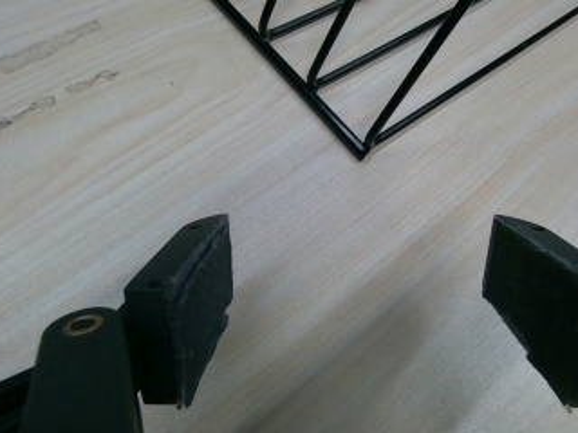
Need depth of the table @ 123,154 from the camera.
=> 0.140 metres
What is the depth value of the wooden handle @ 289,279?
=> I can't find the wooden handle in this picture.
